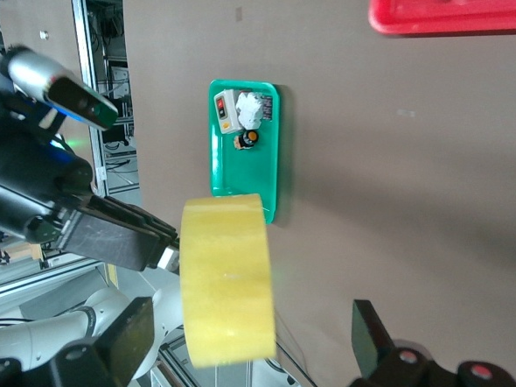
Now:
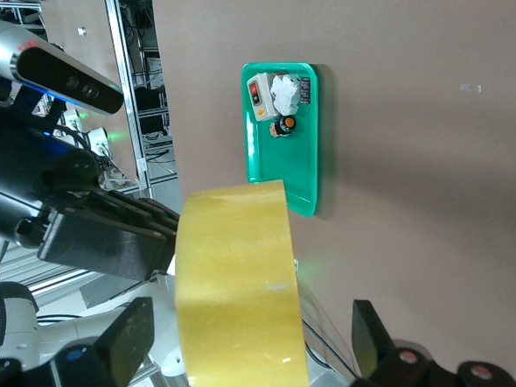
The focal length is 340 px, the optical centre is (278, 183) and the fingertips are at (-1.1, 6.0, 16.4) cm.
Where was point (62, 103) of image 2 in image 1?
[63, 117]
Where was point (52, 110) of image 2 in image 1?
[54, 123]
